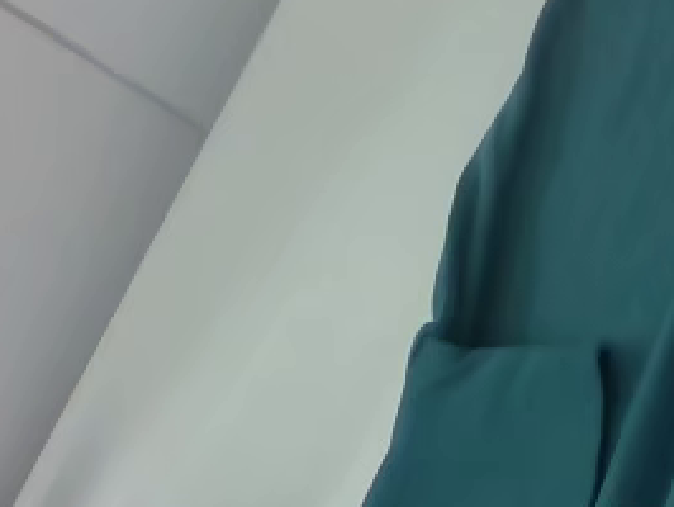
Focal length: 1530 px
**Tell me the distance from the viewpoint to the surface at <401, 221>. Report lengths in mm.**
It's about 676 mm away.

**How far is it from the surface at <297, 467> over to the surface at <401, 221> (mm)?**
roughly 117 mm

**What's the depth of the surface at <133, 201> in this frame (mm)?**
Roughly 1028 mm from the viewpoint.

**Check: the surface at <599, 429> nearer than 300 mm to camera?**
no

